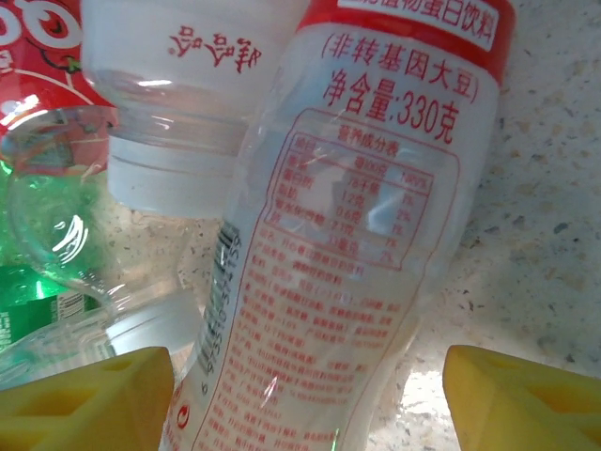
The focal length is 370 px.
From the wrist cam's point of view, where is the white bottle at (362, 157) relative to the gripper's aim, horizontally and vertically in centimetres? Just the number. Positive means left and up. [-0.9, 5.5]
how far is the green bottle at (34, 301) in front of gripper along the direction its pointing
I need it in centimetres. Just the number. 6.0
In which lateral direction, left or right, does the green bottle at (34, 301) sit relative to the gripper? left
